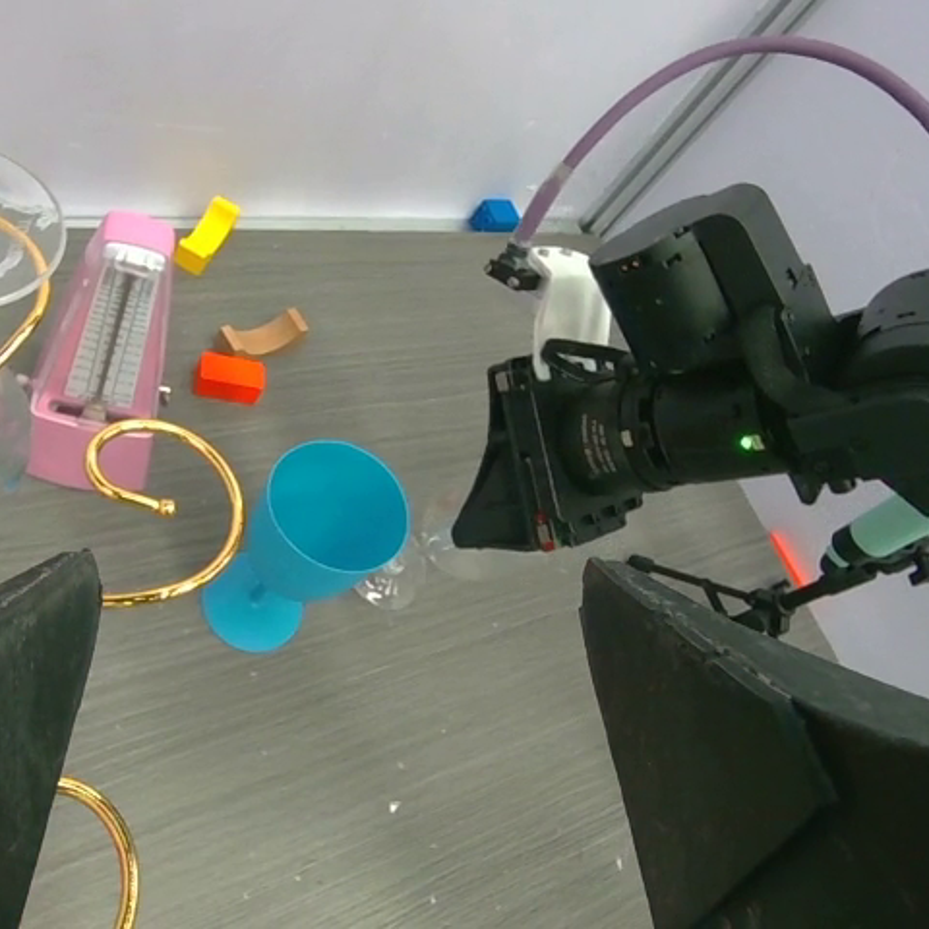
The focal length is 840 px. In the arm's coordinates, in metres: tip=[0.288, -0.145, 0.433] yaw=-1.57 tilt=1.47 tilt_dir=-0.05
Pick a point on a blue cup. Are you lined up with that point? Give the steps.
Blue cup: pixel (326, 531)
Spot straight below the gripper: (63, 878)
Offset right in the image ~ 0.115 m
Offset up in the image ~ 0.193 m
Image right, in the arm's axes = (cos(yaw), sin(yaw)) = (cos(-1.57), sin(-1.57)) = (0.001, -1.000)
Image up, in the arm's axes = (-sin(yaw), cos(yaw)) = (1.000, 0.001)
Move = offset right * image right + offset up * image up = 0.115 * (0.001, -1.000) + 0.193 * (1.000, 0.001) = (0.193, -0.115) m
New position = tip + move = (0.288, -0.145) + (0.193, -0.115) = (0.481, -0.260) m
Distance to move = sqrt(0.193**2 + (-0.115)**2) = 0.225 m
Lined up (within 0.02 m)? 0.225 >= 0.02, so no
